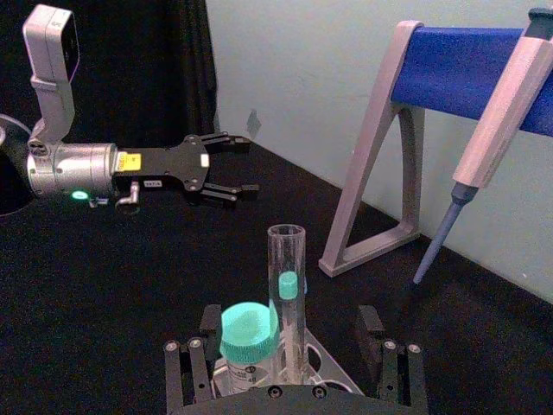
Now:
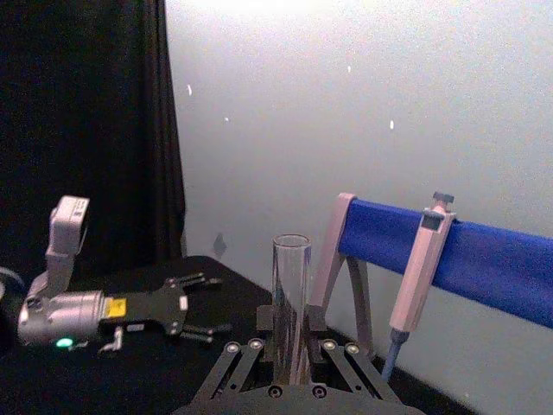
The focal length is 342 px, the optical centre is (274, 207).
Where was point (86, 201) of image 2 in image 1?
[68, 12]
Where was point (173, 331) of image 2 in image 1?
[192, 188]
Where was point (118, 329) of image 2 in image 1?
[134, 184]
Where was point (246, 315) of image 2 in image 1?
[279, 190]
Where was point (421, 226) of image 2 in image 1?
[523, 38]
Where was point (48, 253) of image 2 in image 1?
[33, 80]
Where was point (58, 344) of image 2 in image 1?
[74, 196]
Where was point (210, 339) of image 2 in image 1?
[234, 198]
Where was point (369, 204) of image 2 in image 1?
[440, 30]
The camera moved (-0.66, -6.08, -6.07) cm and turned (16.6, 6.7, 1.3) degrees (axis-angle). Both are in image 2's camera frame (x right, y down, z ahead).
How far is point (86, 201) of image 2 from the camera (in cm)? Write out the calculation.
In image 1: (68, 12)
Lens distortion: small
Without the rotation = (68, 12) rotated by (-16.6, -6.7, -1.3) degrees = (34, 123)
Parallax in y = 123 - 201 = -78 px
Pixels from centre = 123 - 207 = -84 px
Depth = (focal length × move down - pixels from centre × move ahead) / parallax = (342 × (-6.08) - (-84) × (-6.07)) / (-78) = (-2079.36 - 509.88) / (-78) = -2589.24 / (-78) = 33.2 cm
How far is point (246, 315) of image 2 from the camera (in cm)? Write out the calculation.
In image 1: (279, 190)
Lens distortion: small
Without the rotation = (279, 190) rotated by (-16.6, -6.7, -1.3) degrees = (239, 291)
Parallax in y = 291 - 315 = -24 px
Pixels from centre = 291 - 207 = 84 px
Depth = (focal length × move down - pixels from centre × move ahead) / parallax = (342 × (-6.08) - 84 × (-6.07)) / (-24) = (-2079.36 - (-509.88)) / (-24) = -1569.48 / (-24) = 65.4 cm
